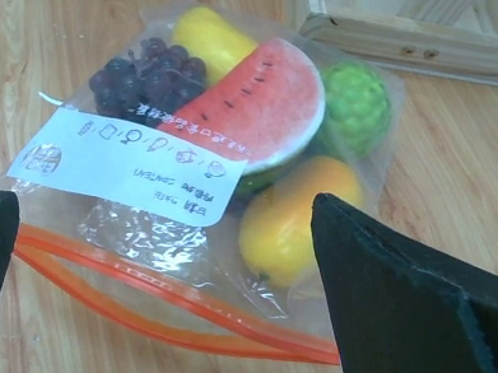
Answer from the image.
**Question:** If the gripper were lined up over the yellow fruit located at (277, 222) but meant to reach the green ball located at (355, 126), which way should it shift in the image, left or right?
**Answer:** Right

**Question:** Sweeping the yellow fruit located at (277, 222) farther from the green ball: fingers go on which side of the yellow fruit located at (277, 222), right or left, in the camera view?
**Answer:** Right

